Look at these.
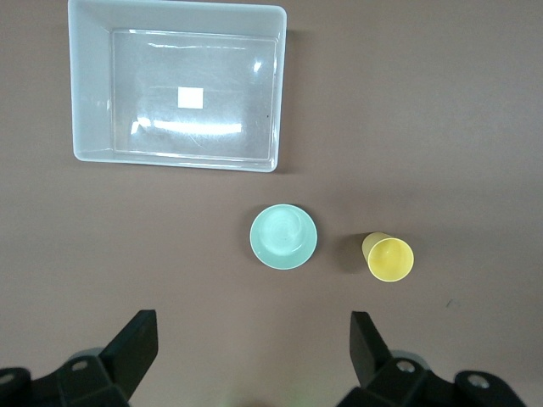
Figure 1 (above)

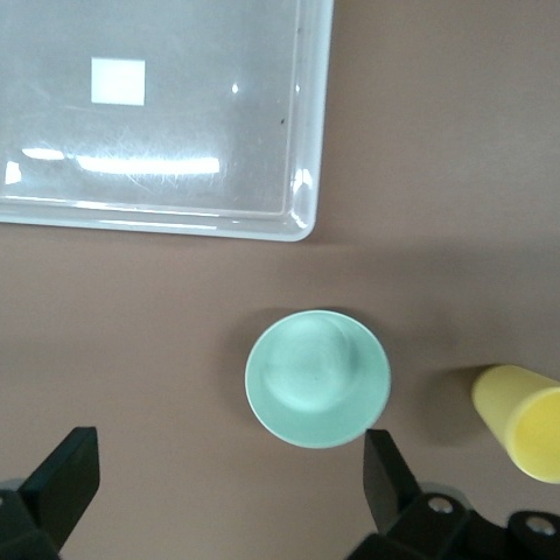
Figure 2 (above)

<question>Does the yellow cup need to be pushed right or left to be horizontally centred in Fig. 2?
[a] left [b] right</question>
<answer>a</answer>
